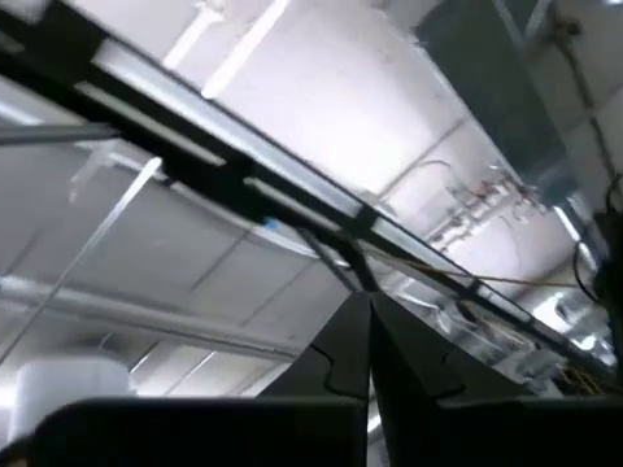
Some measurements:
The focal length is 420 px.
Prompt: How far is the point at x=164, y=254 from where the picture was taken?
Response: about 107.9 in

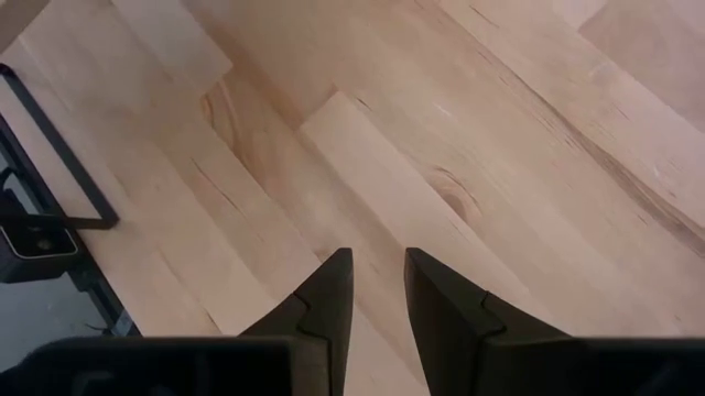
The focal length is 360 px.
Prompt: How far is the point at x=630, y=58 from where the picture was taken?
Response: about 8.9 in

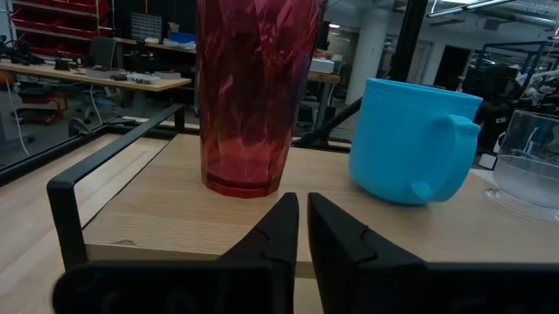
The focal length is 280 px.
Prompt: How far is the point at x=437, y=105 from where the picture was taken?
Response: about 7.4 in

